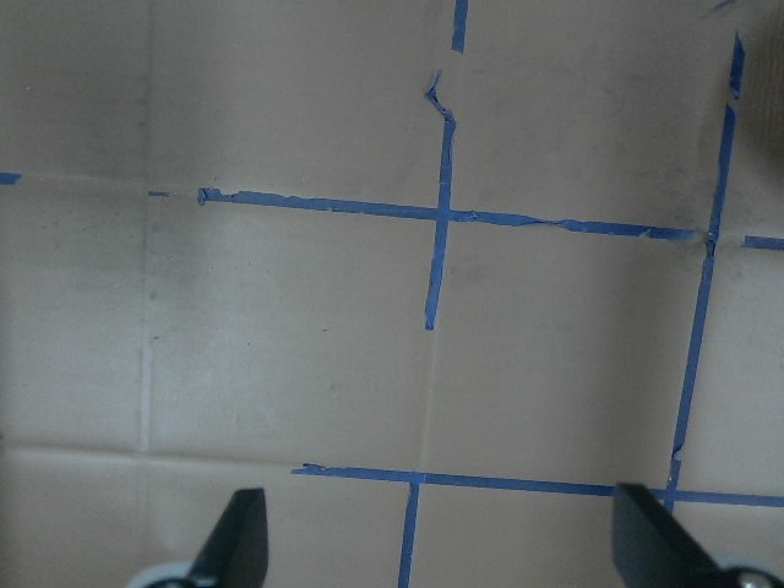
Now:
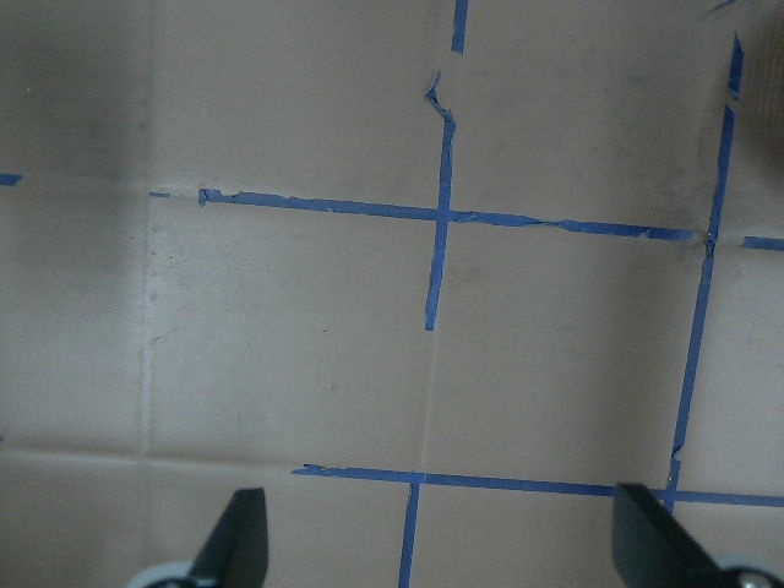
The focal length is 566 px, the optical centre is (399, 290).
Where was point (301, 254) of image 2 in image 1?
[301, 253]
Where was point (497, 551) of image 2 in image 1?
[497, 551]
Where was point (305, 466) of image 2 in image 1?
[305, 465]
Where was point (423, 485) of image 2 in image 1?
[422, 485]
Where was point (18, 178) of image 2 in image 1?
[17, 177]
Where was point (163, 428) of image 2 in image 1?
[163, 427]
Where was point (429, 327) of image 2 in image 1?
[429, 327]
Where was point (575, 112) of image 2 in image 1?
[575, 111]
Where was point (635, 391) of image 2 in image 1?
[635, 391]
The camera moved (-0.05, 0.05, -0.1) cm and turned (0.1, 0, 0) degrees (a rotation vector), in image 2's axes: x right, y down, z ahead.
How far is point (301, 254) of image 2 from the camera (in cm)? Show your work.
Match in image 1: (301, 253)
Lens distortion: small
With the camera's turn undone = (301, 253) rotated by (-0.1, 0, 0) degrees = (301, 254)
Disparity in x = 301 - 301 = 0 px, too small to triangulate
Depth ≈ 48.8 cm
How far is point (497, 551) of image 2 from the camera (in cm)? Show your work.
Match in image 1: (497, 551)
Lens distortion: small
With the camera's turn undone = (497, 551) rotated by (-0.1, 0, 0) degrees = (497, 552)
Disparity in y = 552 - 551 = 1 px, too small to triangulate
Depth ≈ 52.9 cm
